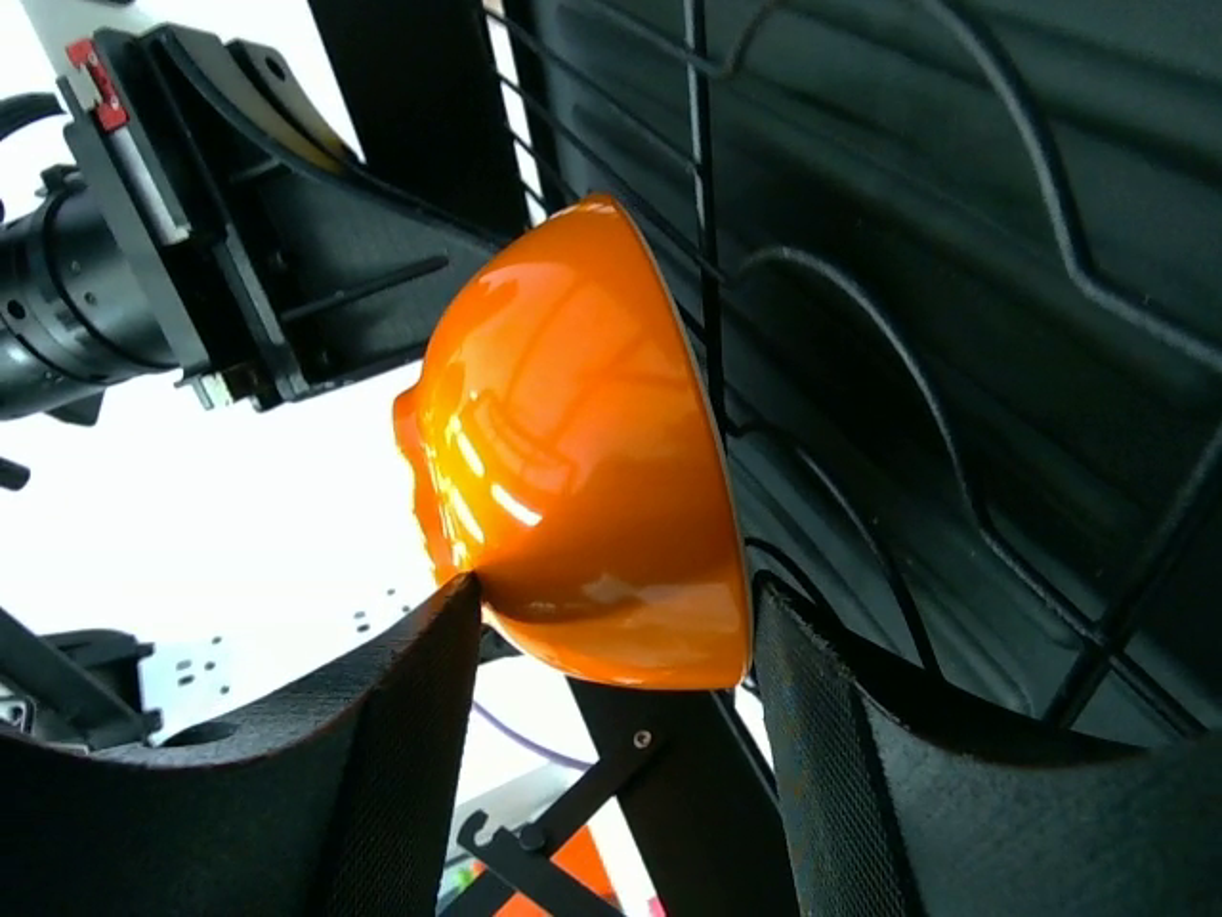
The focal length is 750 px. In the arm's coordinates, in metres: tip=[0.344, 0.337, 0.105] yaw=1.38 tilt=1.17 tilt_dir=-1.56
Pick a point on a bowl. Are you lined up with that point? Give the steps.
Bowl: pixel (575, 476)
Where the gripper would land if lowered straight down: (906, 445)
Gap right in the image: about -0.006 m
Gap up in the image: about 0.027 m (measured parallel to the ground, though from here the point appears below the landing spot)
Image right, in the arm's axes = (cos(yaw), sin(yaw)) = (cos(1.38), sin(1.38)) = (0.190, 0.982)
Image up, in the arm's axes = (-sin(yaw), cos(yaw)) = (-0.982, 0.190)
Move = gap right * image right + gap up * image up = -0.006 * (0.190, 0.982) + 0.027 * (-0.982, 0.190) = (-0.028, -0.001) m
Target = tip + move = (0.344, 0.337) + (-0.028, -0.001) = (0.316, 0.336) m
Distance to move = sqrt((-0.028)^2 + (-0.001)^2) = 0.028 m
Lined up (within 0.02 m)? 0.028 >= 0.02, so no
